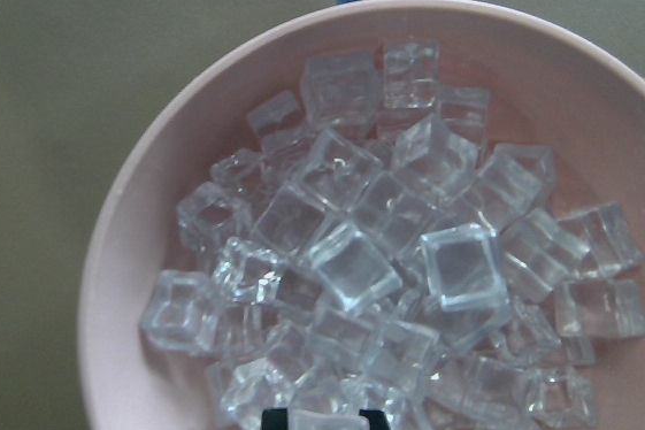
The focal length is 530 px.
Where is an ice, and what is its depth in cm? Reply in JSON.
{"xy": [597, 308], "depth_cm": 19.6}
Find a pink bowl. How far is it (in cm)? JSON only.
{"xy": [565, 93], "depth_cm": 17.8}
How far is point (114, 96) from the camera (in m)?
0.26
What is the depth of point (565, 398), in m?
0.20
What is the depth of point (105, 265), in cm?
16.2
